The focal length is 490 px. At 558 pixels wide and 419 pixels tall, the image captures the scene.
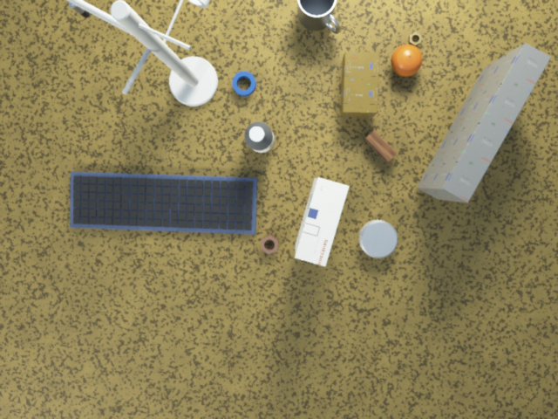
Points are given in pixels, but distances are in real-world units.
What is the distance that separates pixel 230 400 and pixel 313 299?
0.311 meters

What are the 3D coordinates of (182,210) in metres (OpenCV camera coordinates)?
(-0.221, 0.003, 1.131)

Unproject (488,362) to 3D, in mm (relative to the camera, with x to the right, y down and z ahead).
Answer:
(485, 354, 1139)

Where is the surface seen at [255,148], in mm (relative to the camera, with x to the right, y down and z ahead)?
(-50, -127, 1030)

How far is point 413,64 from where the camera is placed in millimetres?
1052

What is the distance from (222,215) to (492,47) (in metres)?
0.712

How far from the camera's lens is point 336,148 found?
112.6 centimetres

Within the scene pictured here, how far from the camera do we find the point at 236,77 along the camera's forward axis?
3.633 ft

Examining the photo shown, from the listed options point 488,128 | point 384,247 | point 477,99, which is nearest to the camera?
point 488,128

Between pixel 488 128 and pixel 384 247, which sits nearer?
pixel 488 128

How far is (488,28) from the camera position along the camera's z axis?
109.8 cm

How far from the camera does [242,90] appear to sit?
1108 mm

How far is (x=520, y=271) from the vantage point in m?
1.125

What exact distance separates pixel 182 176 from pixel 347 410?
66.8 cm

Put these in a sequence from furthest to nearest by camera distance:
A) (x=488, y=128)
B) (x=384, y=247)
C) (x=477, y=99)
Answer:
(x=384, y=247)
(x=477, y=99)
(x=488, y=128)

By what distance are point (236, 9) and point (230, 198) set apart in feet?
1.409

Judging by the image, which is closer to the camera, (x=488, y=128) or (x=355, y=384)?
(x=488, y=128)

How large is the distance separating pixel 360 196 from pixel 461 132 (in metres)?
0.259

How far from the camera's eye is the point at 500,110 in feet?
2.984

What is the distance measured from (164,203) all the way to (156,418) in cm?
51.5

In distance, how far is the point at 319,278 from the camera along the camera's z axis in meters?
1.144

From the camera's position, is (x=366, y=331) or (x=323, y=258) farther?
(x=366, y=331)

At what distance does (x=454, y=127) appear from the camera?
1.077m
